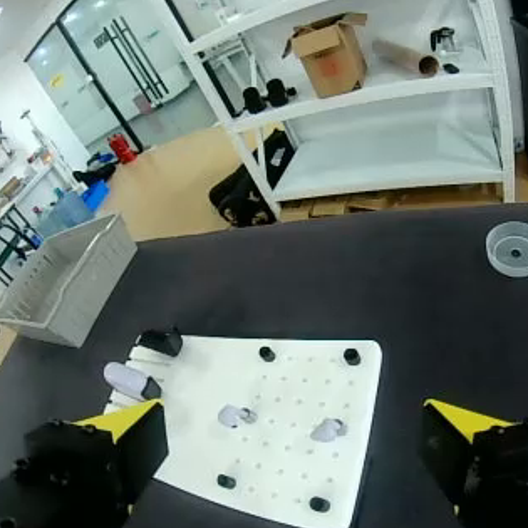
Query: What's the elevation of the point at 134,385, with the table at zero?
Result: Its height is 46 mm.
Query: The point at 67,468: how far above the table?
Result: Its height is 212 mm.
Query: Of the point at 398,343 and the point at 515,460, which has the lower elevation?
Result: It's the point at 398,343.
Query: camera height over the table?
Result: The camera is at 257 mm.
